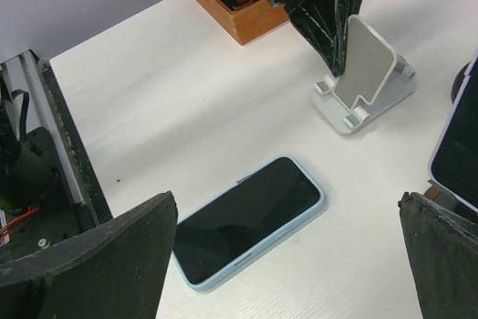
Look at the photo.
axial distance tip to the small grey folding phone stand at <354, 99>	0.221 meters
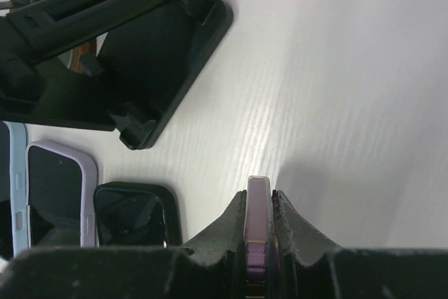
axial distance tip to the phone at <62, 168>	0.063 meters
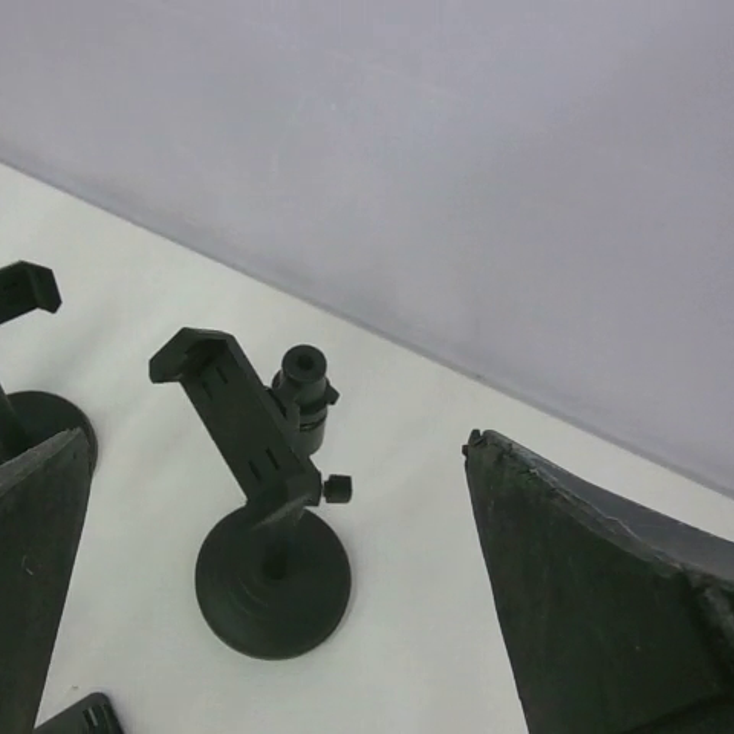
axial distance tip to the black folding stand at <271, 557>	0.106 meters
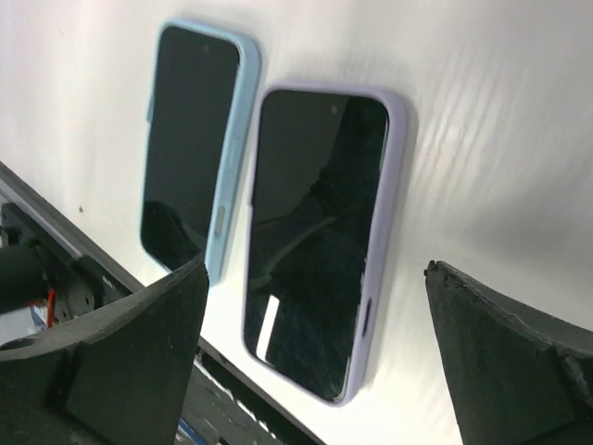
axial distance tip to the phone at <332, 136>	0.056 meters
